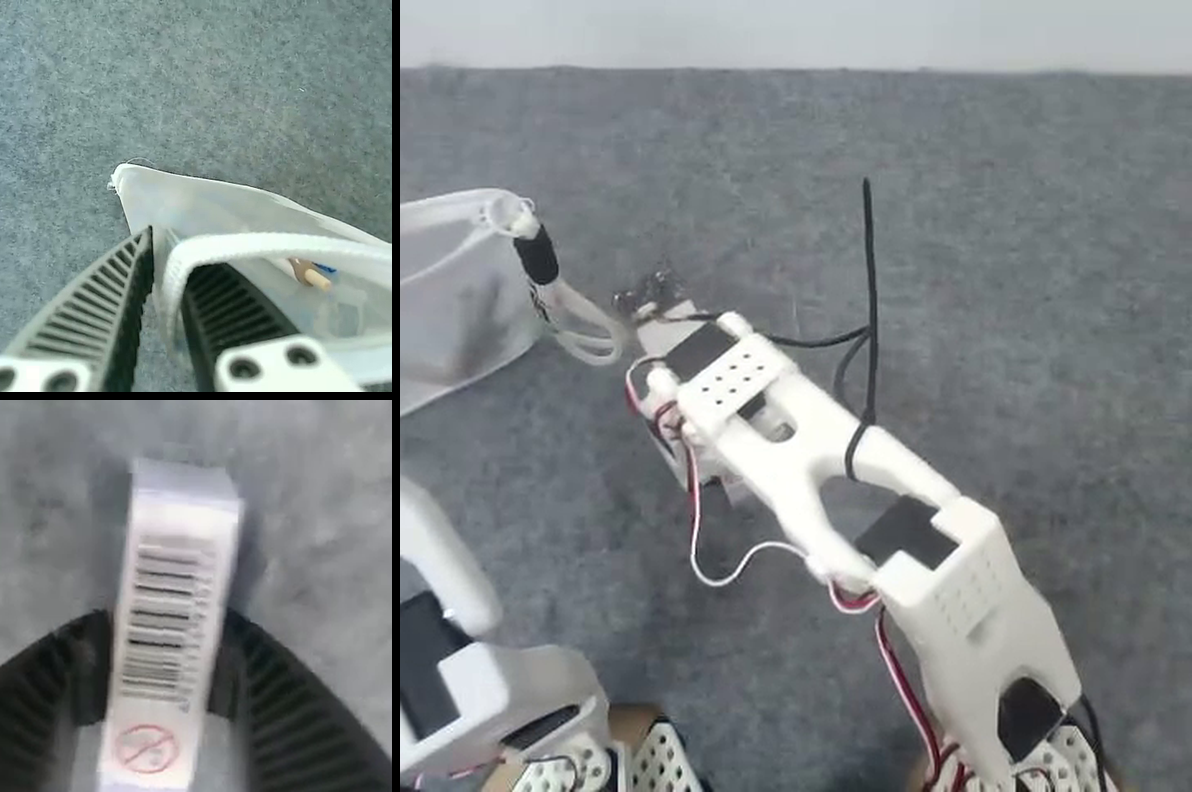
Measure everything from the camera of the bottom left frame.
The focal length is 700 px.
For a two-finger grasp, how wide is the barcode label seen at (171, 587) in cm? 1.1 centimetres.
